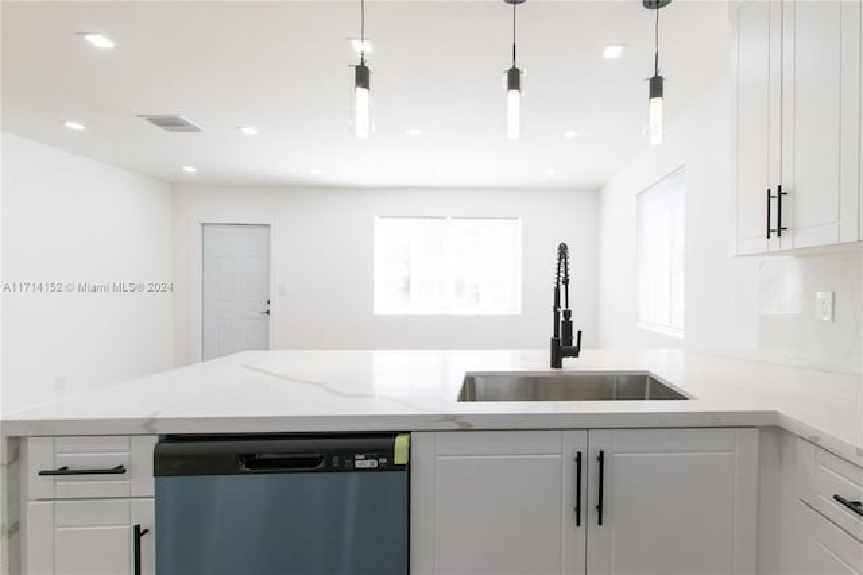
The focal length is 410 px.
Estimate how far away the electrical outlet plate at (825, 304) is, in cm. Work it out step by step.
Endpoints: (825, 290), (825, 321)
Physical size ≈ 12.3 cm
Size in pixels = 321 - 290 = 31 px
Depth = focal length * physical size / size in pixels = 410 * 12.3 / 31 = 162.7 cm
